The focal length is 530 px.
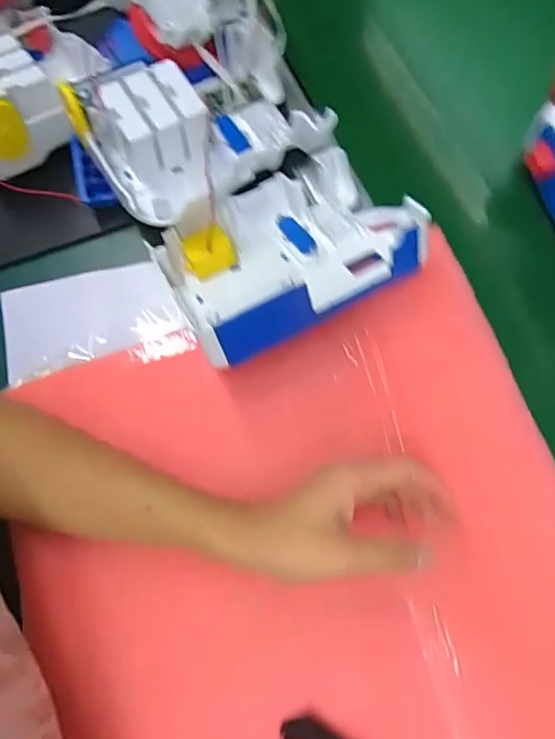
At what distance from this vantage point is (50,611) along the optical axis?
349 mm

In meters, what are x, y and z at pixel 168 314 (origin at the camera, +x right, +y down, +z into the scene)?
(-0.090, -0.046, 0.437)

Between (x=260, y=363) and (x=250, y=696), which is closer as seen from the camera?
(x=250, y=696)

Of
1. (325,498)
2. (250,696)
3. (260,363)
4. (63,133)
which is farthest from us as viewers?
(63,133)

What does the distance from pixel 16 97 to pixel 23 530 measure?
1.108 feet

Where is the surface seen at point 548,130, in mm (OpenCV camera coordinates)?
(210, -185, 410)

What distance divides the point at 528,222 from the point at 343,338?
23.8 centimetres

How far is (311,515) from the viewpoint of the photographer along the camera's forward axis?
1.018ft

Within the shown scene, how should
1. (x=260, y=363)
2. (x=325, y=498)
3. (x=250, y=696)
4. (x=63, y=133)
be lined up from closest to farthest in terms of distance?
1. (x=325, y=498)
2. (x=250, y=696)
3. (x=260, y=363)
4. (x=63, y=133)

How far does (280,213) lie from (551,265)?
0.881 ft

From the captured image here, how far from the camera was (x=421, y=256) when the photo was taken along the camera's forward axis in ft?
1.245

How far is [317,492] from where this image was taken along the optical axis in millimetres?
312

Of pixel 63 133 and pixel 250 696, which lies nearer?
pixel 250 696

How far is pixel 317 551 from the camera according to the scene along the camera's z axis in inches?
12.17

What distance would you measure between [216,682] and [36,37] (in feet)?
1.843

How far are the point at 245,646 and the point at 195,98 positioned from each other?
0.402 m

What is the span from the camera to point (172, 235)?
42.7cm

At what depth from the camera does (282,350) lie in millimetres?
408

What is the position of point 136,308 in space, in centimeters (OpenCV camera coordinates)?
(-11.8, -5.1, 44.0)

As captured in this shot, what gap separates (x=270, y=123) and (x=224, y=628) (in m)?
0.402

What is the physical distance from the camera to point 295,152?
0.466m

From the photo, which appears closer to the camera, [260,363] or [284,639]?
[284,639]

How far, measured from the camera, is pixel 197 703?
339mm
